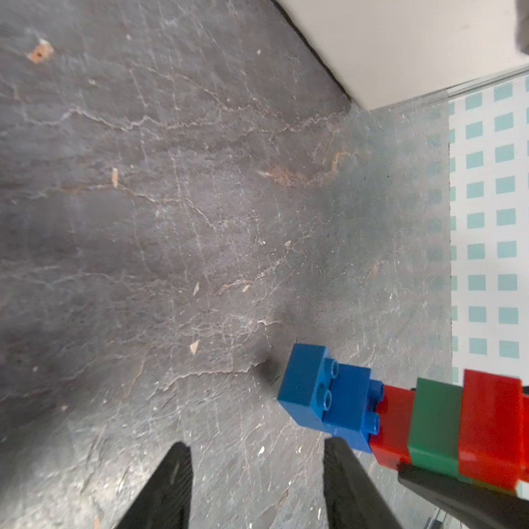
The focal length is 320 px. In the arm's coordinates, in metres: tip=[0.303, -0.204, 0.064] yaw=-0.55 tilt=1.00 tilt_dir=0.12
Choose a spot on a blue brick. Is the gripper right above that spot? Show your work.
Blue brick: pixel (304, 396)
Going straight down, the gripper lands at: (156, 421)
Error right in the image ~ 0.068 m
Error up in the image ~ 0.000 m
Image right, in the arm's axes = (cos(yaw), sin(yaw)) = (cos(-0.55), sin(-0.55)) = (0.853, -0.523)
Image up, in the arm's axes = (-sin(yaw), cos(yaw)) = (0.523, 0.853)
Move = error right * image right + error up * image up = 0.068 * (0.853, -0.523) + 0.000 * (0.523, 0.853) = (0.058, -0.036) m
New position = tip + move = (0.303, -0.204) + (0.058, -0.036) = (0.361, -0.240) m
Length of the move = sqrt(0.058**2 + (-0.036)**2) = 0.068 m
Lined up (within 0.02 m)? 0.068 >= 0.02, so no
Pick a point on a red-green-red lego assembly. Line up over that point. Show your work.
Red-green-red lego assembly: pixel (454, 430)
Going straight down, the gripper lands at: (156, 421)
Error right in the image ~ 0.093 m
Error up in the image ~ -0.010 m
Image right, in the arm's axes = (cos(yaw), sin(yaw)) = (cos(-0.55), sin(-0.55)) = (0.853, -0.523)
Image up, in the arm's axes = (-sin(yaw), cos(yaw)) = (0.523, 0.853)
Move = error right * image right + error up * image up = 0.093 * (0.853, -0.523) + (-0.010) * (0.523, 0.853) = (0.074, -0.057) m
New position = tip + move = (0.303, -0.204) + (0.074, -0.057) = (0.377, -0.261) m
Length of the move = sqrt(0.074**2 + (-0.057)**2) = 0.093 m
Lined up already (within 0.02 m)? 0.093 >= 0.02, so no
